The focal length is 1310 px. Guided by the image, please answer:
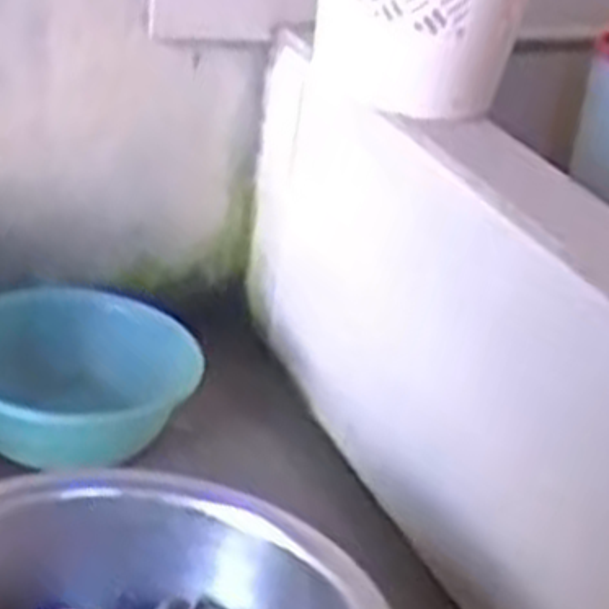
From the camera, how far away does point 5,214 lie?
1.45 metres

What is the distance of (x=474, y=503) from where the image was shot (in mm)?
1187

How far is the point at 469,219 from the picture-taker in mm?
1122

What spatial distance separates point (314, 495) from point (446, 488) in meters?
0.14

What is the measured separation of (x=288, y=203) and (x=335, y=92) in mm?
179

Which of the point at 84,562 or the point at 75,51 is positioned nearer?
the point at 84,562

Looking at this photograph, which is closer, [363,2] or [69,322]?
[363,2]

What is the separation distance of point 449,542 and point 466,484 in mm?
63

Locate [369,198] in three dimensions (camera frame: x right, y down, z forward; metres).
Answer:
(0.064, -0.104, 1.285)

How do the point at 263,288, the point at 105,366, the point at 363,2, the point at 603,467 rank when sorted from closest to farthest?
the point at 603,467 → the point at 363,2 → the point at 105,366 → the point at 263,288

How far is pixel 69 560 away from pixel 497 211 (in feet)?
1.51

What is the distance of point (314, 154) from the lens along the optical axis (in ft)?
4.49

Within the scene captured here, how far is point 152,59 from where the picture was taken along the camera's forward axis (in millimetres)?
1422

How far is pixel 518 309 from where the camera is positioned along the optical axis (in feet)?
3.56

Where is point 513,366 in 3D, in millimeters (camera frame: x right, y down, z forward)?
(179, 53, 1113)

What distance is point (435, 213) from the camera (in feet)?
3.87

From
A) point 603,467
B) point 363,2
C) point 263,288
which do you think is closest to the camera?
point 603,467

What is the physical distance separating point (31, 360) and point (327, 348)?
1.017 feet

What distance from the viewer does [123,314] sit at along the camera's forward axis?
1405mm

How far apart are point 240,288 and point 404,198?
1.213ft

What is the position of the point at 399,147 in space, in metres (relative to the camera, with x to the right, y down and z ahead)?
(0.088, -0.145, 1.212)

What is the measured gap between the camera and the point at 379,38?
3.907 ft

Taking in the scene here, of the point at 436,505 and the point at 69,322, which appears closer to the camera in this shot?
the point at 436,505
